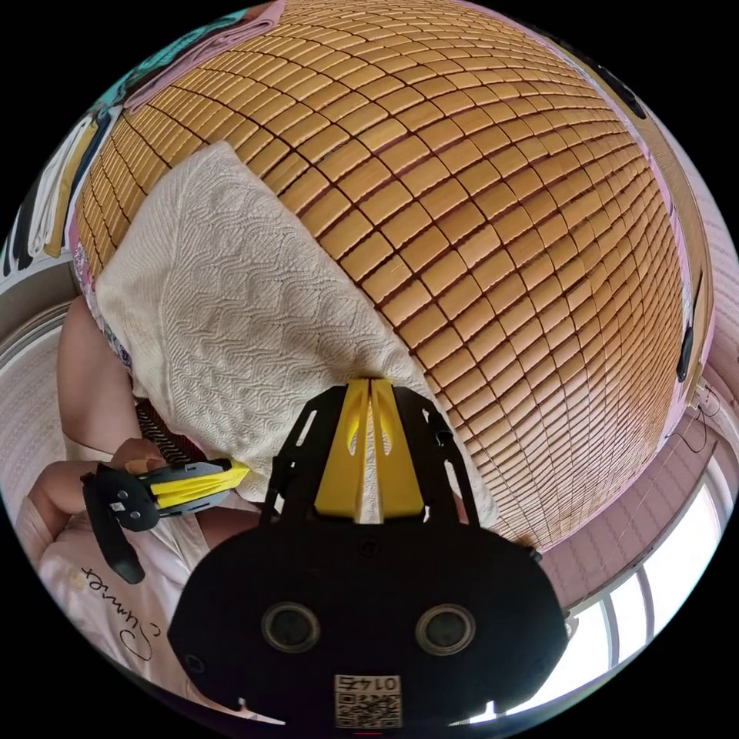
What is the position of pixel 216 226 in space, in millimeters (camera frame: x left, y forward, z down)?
(95, 93, -92)

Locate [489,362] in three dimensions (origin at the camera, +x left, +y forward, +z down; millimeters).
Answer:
(-99, 166, -11)

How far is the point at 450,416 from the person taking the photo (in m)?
0.19

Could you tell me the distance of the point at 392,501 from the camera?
61 millimetres

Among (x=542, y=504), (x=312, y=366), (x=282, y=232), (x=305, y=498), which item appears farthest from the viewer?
(x=542, y=504)

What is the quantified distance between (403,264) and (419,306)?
0.03m

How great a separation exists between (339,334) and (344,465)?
0.288ft

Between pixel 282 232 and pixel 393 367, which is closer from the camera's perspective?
pixel 282 232

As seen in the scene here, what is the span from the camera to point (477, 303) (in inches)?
5.83

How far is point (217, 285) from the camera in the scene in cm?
11.6

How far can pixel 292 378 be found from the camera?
150mm

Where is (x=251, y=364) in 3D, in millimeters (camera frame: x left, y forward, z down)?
(88, 144, -9)

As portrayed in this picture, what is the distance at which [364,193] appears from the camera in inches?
4.63

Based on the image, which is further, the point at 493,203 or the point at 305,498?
the point at 493,203

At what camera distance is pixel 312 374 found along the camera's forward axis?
0.15 metres

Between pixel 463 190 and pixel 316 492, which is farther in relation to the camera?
pixel 463 190

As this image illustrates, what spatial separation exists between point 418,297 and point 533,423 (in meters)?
0.18

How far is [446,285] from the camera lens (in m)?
0.14

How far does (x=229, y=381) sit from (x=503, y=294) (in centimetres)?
22.9

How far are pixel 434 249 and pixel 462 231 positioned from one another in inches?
1.03

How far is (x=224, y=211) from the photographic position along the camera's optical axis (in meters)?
0.09

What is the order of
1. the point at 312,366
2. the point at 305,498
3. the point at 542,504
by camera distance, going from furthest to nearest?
the point at 542,504
the point at 312,366
the point at 305,498

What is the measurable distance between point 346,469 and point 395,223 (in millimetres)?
151
